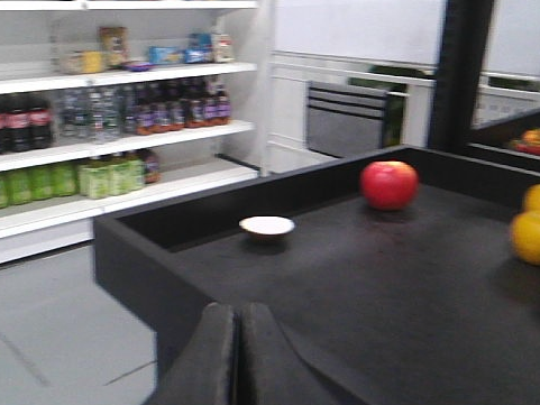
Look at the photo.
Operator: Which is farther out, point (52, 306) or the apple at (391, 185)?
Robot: Probably point (52, 306).
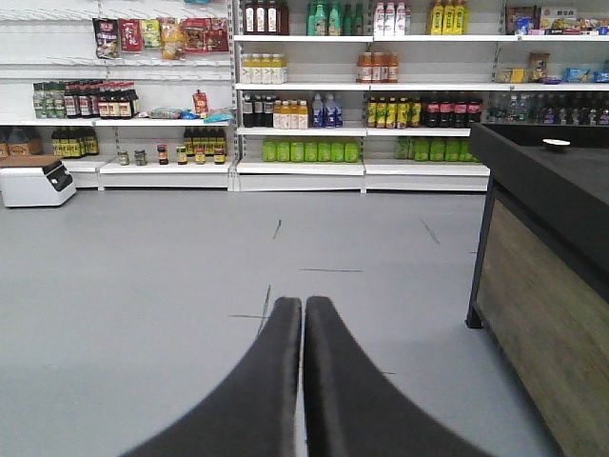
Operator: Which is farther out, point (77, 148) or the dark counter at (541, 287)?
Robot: Probably point (77, 148).
